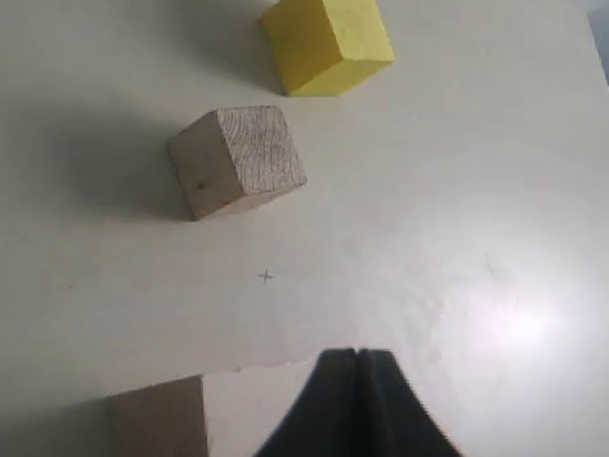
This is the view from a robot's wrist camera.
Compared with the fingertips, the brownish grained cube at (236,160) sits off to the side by 6cm left.
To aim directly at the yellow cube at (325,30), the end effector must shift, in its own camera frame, up.
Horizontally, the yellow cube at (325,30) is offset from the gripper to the left.
